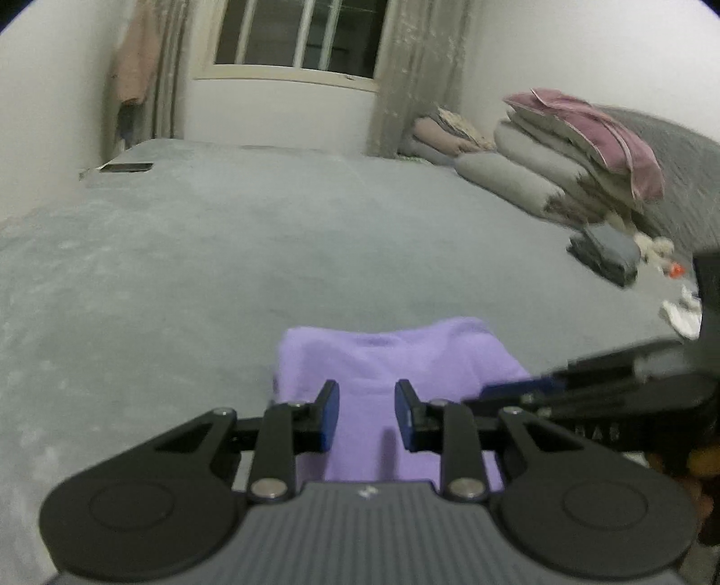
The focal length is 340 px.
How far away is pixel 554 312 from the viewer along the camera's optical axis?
1.319ft

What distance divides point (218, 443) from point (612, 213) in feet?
4.414

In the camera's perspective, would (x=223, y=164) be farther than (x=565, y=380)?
Yes

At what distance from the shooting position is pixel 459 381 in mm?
217

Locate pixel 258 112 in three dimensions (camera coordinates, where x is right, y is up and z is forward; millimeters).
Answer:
(-801, 1448, 2054)

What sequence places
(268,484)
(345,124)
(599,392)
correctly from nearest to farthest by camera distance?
(268,484), (599,392), (345,124)

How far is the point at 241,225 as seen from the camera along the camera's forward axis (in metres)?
0.451

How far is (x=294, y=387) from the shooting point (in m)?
0.173

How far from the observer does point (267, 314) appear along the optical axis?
11.25 inches

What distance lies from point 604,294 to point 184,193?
32.68 inches

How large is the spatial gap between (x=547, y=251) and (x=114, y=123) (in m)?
2.530

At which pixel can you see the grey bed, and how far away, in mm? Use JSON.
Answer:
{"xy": [224, 251], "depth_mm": 375}

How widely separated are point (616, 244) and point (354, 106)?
2.284 m

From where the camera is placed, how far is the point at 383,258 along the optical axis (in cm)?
43.9

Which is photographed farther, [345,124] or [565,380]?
[345,124]

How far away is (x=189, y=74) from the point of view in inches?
66.25

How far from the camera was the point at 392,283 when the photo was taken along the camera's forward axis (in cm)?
38.1

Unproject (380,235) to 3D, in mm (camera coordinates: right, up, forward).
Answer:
(19, 116, 510)
